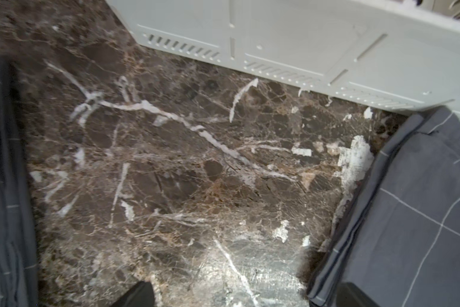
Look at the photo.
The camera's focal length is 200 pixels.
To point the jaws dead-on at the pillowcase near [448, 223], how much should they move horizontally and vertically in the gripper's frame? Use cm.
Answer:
It's 19.3 cm right and 3.4 cm down in the gripper's frame.
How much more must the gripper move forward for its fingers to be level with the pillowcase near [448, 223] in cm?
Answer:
Close to 8.9 cm.
